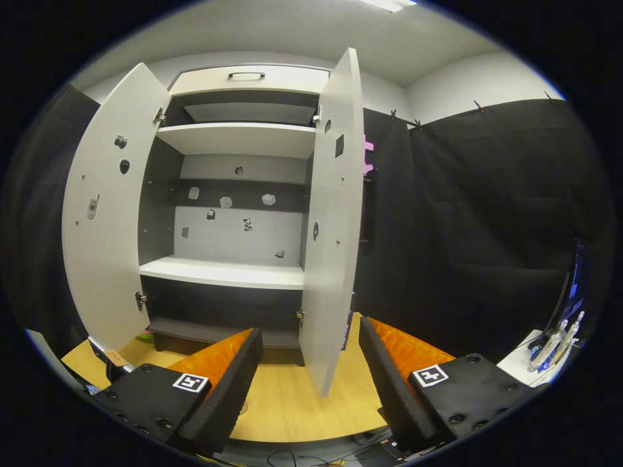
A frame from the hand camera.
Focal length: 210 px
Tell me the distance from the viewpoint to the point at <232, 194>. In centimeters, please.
About 80.1 centimeters.
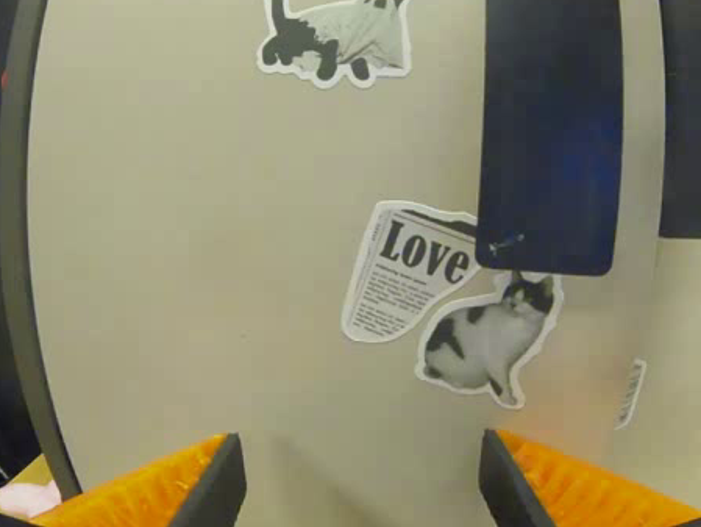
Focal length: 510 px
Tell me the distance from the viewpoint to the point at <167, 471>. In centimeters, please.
About 12.6 centimeters.
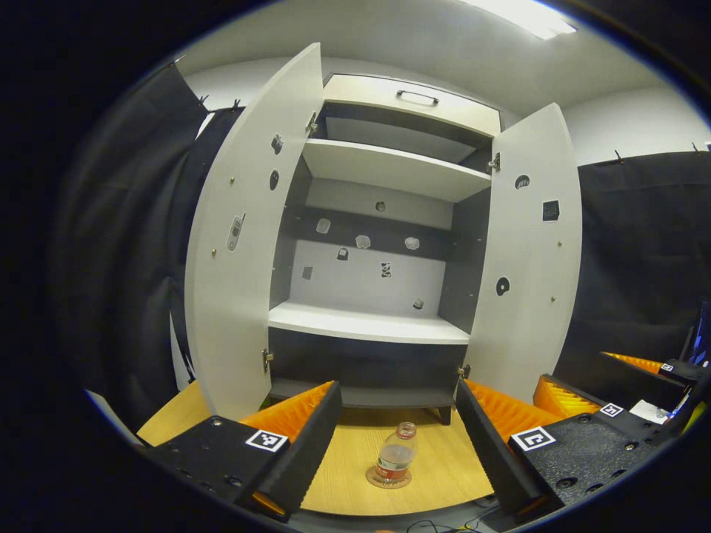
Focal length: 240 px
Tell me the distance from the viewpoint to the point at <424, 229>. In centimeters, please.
About 74.4 centimeters.
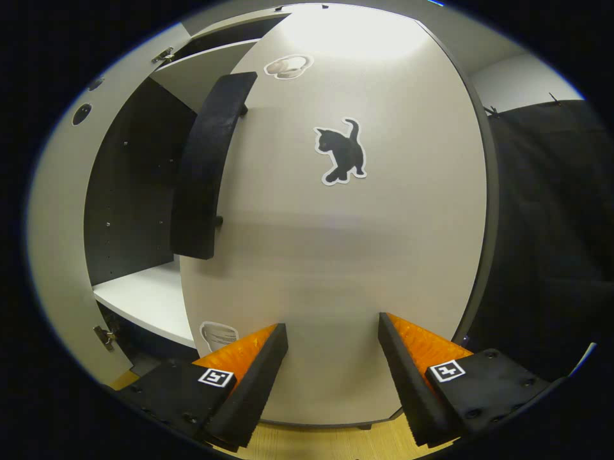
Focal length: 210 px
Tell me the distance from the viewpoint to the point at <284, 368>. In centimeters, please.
About 14.5 centimeters.
